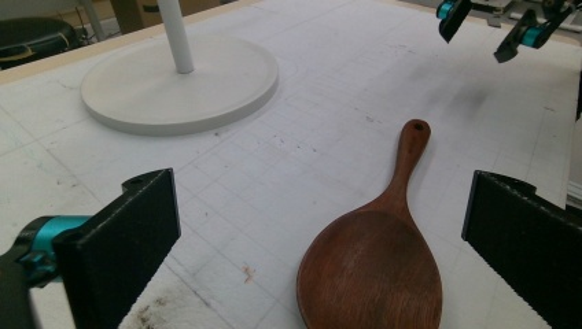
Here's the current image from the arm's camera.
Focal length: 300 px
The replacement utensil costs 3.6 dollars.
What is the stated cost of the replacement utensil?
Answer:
The stated cost of the replacement utensil is 3.6 dollars.
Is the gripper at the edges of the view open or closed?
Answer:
The gripper is open.
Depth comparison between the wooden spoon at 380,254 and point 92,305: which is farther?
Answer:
the wooden spoon at 380,254
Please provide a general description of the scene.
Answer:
A dark brown spoon with a wide, rounded bowl lies on a white work surface marked with faint lines and smudges. A round white base with an upright pole stands at the upper left, and black gripper fingers are visible at both sides of the view. Another mechanical device with black and teal parts appears at the upper right.
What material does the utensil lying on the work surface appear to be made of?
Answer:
Dark brown wood.
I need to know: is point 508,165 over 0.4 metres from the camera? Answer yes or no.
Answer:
no
